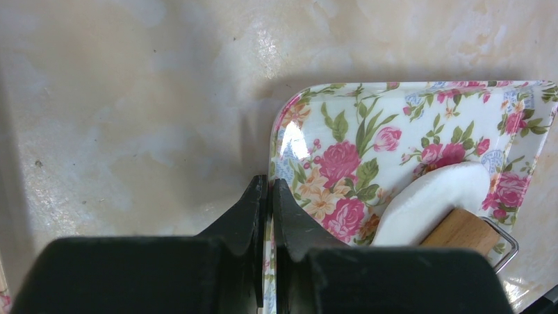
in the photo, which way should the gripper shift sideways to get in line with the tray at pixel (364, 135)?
Right.
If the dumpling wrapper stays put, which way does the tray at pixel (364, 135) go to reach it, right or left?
Right.
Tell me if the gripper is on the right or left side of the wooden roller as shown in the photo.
Left.
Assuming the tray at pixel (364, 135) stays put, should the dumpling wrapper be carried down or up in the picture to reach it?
Up.
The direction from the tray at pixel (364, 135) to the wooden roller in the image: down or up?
Down.
